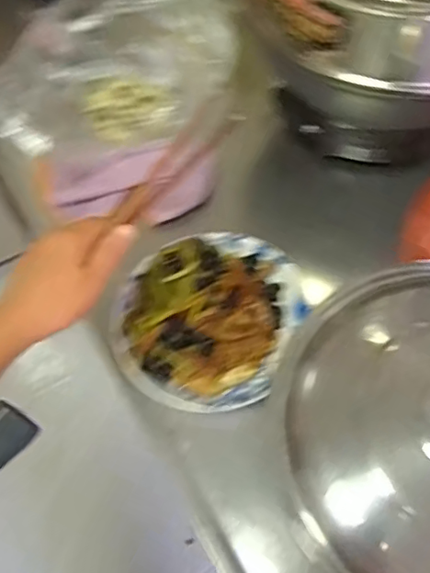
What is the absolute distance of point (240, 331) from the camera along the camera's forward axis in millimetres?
571

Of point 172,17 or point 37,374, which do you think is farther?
point 37,374

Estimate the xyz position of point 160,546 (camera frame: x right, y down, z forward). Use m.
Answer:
(-0.115, 0.552, 1.193)

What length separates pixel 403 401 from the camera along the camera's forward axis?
1.459 ft

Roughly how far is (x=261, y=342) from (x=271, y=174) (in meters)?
0.27

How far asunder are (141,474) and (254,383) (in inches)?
30.11

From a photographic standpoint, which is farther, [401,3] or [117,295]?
[117,295]

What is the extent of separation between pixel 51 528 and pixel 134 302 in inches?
31.39

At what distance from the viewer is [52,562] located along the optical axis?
1158 mm

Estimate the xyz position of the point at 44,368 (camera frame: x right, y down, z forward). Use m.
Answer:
(-0.417, 0.203, 1.412)

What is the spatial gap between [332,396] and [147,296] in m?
0.22

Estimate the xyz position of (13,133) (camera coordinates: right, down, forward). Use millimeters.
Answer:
(-200, -151, 584)

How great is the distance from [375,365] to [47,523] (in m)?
0.95

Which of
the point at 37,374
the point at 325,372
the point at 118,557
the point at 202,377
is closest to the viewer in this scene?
the point at 325,372

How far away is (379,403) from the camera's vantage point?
0.45 meters

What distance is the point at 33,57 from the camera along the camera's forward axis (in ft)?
2.14

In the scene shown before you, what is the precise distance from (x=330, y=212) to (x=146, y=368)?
1.133 feet

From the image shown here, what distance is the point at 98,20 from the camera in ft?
2.21

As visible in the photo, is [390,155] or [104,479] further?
[104,479]

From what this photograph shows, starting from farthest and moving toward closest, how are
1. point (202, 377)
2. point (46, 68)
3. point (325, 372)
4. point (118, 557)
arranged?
point (118, 557), point (46, 68), point (202, 377), point (325, 372)

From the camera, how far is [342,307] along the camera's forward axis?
0.50 meters

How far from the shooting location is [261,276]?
60.2cm

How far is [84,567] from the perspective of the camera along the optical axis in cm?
116.8
